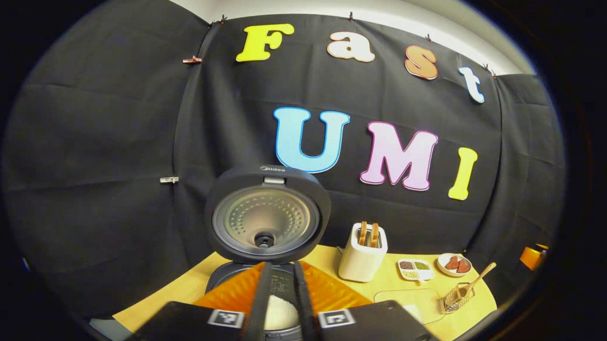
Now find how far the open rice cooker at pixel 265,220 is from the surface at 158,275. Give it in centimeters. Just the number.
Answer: 89.9
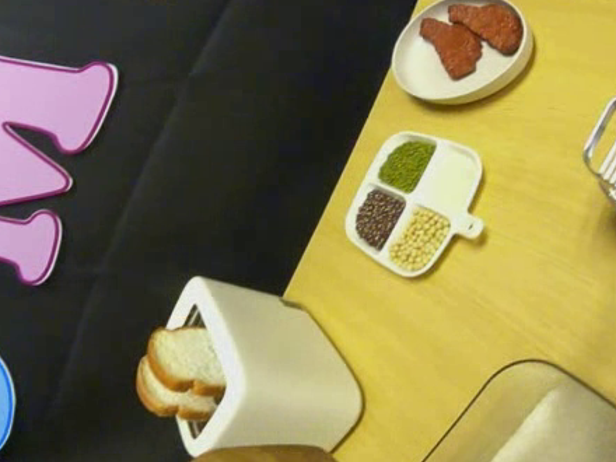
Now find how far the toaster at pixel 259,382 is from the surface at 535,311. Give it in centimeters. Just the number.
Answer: 24.9
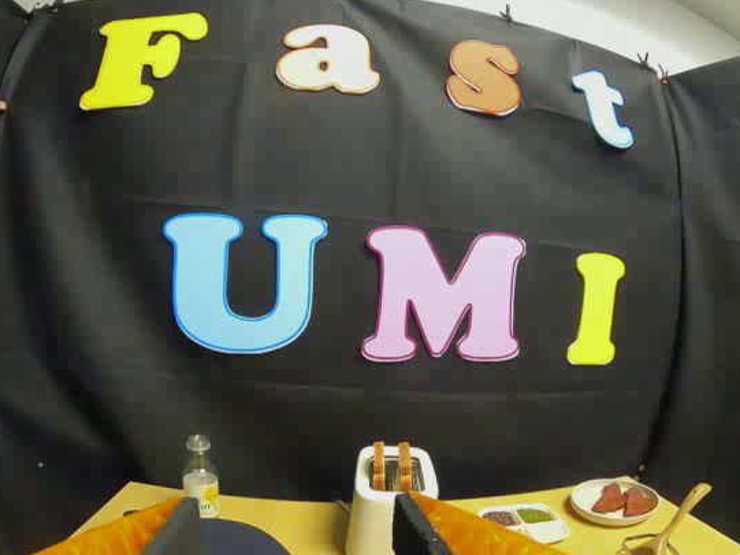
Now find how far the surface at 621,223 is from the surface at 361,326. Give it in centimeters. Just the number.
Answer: 72.6
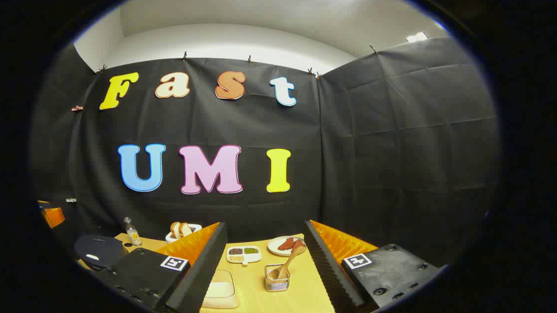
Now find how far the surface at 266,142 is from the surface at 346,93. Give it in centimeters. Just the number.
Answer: 77.6
